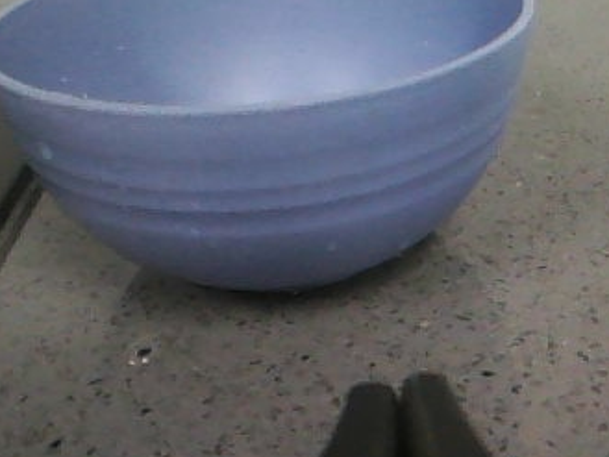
Prompt: How far is the small lighter blue bowl located at <254, 106> from where the picture was taken?
Response: 19.3 centimetres

Prompt: Is the separation between the spot at pixel <182, 161> and the camera under 10 centimetres?
Response: Nope

Prompt: Compare the depth of the spot at pixel <471, 276> and the spot at pixel <226, 117>. Which is farther?
Response: The spot at pixel <471, 276>

